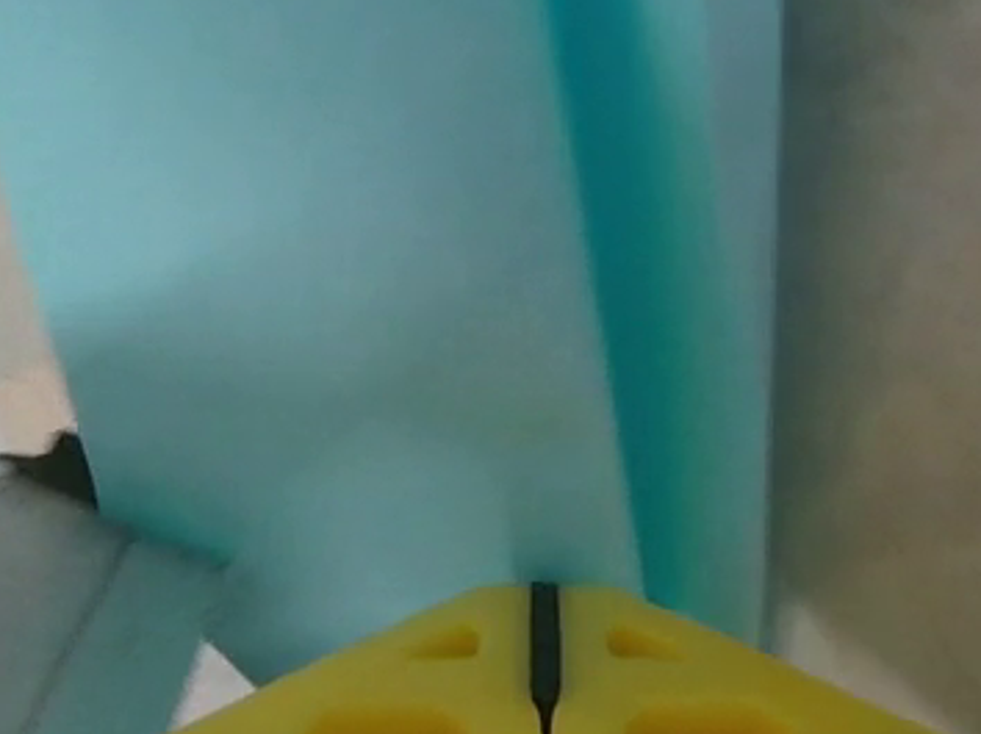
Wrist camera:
The separation between the fingertips and the paper at x=322, y=123 measures 1.9 inches.
